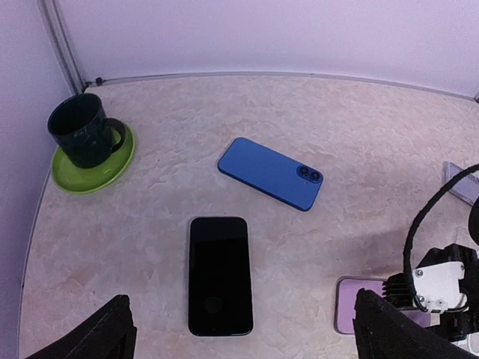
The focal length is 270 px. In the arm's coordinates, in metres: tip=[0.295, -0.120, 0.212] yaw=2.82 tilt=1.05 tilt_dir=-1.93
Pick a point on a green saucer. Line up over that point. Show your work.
Green saucer: at (82, 179)
Spot straight below the gripper: (231, 328)
Offset right in the image ≈ -0.230 m
Offset up in the image ≈ 0.192 m
Image right, in the arm's axes = (cos(yaw), sin(yaw)) = (cos(2.82), sin(2.82)) = (-0.949, 0.316)
Image up, in the arm's axes = (-sin(yaw), cos(yaw)) = (-0.316, -0.949)
Move = offset right × image right + offset up × image up = -0.230 × (-0.949, 0.316) + 0.192 × (-0.316, -0.949) = (0.158, -0.255) m
Goal = tip + move = (0.295, -0.120) + (0.158, -0.255) = (0.453, -0.375) m
Distance to move = √(0.158² + (-0.255)²) = 0.300 m
Lined up already (within 0.02 m)? 0.300 ≥ 0.02, so no
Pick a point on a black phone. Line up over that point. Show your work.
Black phone: at (219, 274)
Spot straight below the gripper: (231, 328)
Offset right in the image ≈ -0.013 m
Offset up in the image ≈ 0.063 m
Image right, in the arm's axes = (cos(yaw), sin(yaw)) = (cos(2.82), sin(2.82)) = (-0.949, 0.316)
Image up, in the arm's axes = (-sin(yaw), cos(yaw)) = (-0.316, -0.949)
Move = offset right × image right + offset up × image up = -0.013 × (-0.949, 0.316) + 0.063 × (-0.316, -0.949) = (-0.008, -0.064) m
Goal = tip + move = (0.295, -0.120) + (-0.008, -0.064) = (0.287, -0.184) m
Distance to move = √((-0.008)² + (-0.064)²) = 0.064 m
Lined up already (within 0.02 m)? 0.064 ≥ 0.02, so no
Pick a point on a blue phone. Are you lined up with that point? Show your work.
Blue phone: at (271, 173)
Spot straight below the gripper: (231, 328)
Offset right in the image ≈ 0.056 m
Offset up in the image ≈ 0.207 m
Image right, in the arm's axes = (cos(yaw), sin(yaw)) = (cos(2.82), sin(2.82)) = (-0.949, 0.316)
Image up, in the arm's axes = (-sin(yaw), cos(yaw)) = (-0.316, -0.949)
Move = offset right × image right + offset up × image up = 0.056 × (-0.949, 0.316) + 0.207 × (-0.316, -0.949) = (-0.119, -0.179) m
Goal = tip + move = (0.295, -0.120) + (-0.119, -0.179) = (0.176, -0.299) m
Distance to move = √((-0.119)² + (-0.179)²) = 0.215 m
Lined up (within 0.02 m)? 0.215 ≥ 0.02, so no
